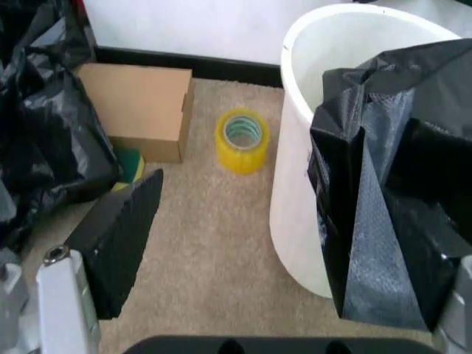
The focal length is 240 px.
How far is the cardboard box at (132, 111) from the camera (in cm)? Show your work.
Real size ≈ 18.8 cm
Edges: (130, 147), (136, 66)
Size in pixels = √((136 - 130)² + (147 - 66)²) = 81 px
Depth = focal length × real size / size in pixels = 240 × 18.8 / 81 = 55.7 cm
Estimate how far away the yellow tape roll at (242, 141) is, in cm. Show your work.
Real size ≈ 11.6 cm
Edges: (216, 141), (268, 141)
Size in pixels = 268 - 216 = 52 px
Depth = focal length × real size / size in pixels = 240 × 11.6 / 52 = 53.5 cm
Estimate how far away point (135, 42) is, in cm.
65.1
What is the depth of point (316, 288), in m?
0.405
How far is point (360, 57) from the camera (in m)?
0.370
